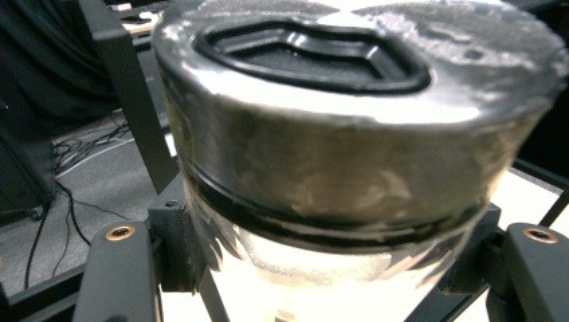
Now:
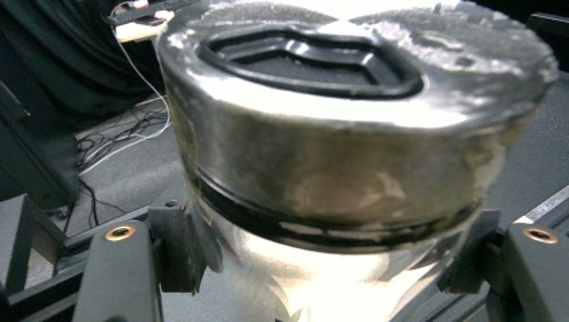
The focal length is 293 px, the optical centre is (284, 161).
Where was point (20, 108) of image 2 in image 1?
[0, 100]
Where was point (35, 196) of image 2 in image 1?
[9, 193]
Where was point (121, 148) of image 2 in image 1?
[100, 151]
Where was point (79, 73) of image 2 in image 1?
[58, 76]
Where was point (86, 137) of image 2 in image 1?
[63, 142]
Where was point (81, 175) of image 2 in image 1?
[57, 177]
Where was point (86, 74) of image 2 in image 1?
[65, 77]
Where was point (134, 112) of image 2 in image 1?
[114, 117]
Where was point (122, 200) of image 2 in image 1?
[102, 200]
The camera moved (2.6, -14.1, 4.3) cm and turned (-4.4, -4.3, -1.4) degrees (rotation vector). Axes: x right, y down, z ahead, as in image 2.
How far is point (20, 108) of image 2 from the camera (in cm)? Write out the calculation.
In image 1: (0, 100)
Lens distortion: small
Without the rotation = (0, 100) rotated by (4.4, 4.3, 1.4) degrees = (37, 75)
Parallax in y = 75 - 108 = -33 px
Pixels from centre = 75 - 161 = -86 px
Depth = (focal length * move down - pixels from centre * move ahead) / parallax = (293 * (-14.1) - (-86) * 4.3) / (-33) = (-4131.3 - (-369.8)) / (-33) = -3761.5 / (-33) = 114.0 cm
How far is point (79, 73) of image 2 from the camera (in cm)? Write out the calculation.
In image 1: (58, 76)
Lens distortion: small
Without the rotation = (58, 76) rotated by (4.4, 4.3, 1.4) degrees = (88, 51)
Parallax in y = 51 - 73 = -22 px
Pixels from centre = 51 - 161 = -110 px
Depth = (focal length * move down - pixels from centre * move ahead) / parallax = (293 * (-14.1) - (-110) * 4.3) / (-22) = (-4131.3 - (-473)) / (-22) = -3658.3 / (-22) = 166.3 cm
